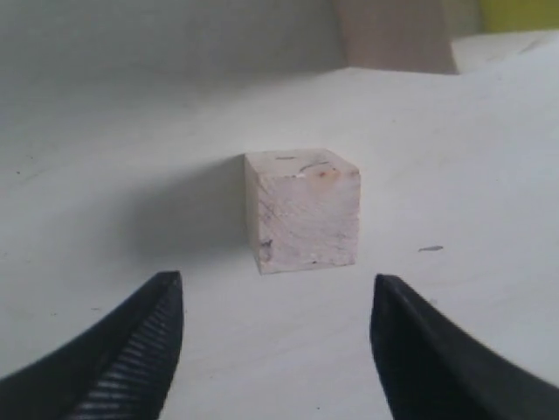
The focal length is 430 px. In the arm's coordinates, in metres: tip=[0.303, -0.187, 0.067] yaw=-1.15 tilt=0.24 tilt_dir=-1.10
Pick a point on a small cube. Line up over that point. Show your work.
Small cube: pixel (303, 192)
Going straight down, the gripper lands at: (253, 234)
Offset right in the picture ≈ 0.019 m
Offset up in the picture ≈ 0.016 m
Picture right, in the arm's axes = (cos(yaw), sin(yaw)) = (cos(-1.15), sin(-1.15)) = (0.408, -0.913)
Picture up, in the arm's axes = (-sin(yaw), cos(yaw)) = (0.913, 0.408)
Move = offset right × picture right + offset up × picture up = 0.019 × (0.408, -0.913) + 0.016 × (0.913, 0.408) = (0.022, -0.011) m
New position = tip + move = (0.303, -0.187) + (0.022, -0.011) = (0.325, -0.198) m
Length of the move = √(0.022² + (-0.011)²) = 0.025 m
Lined up already (within 0.02 m)? 0.025 ≥ 0.02, so no
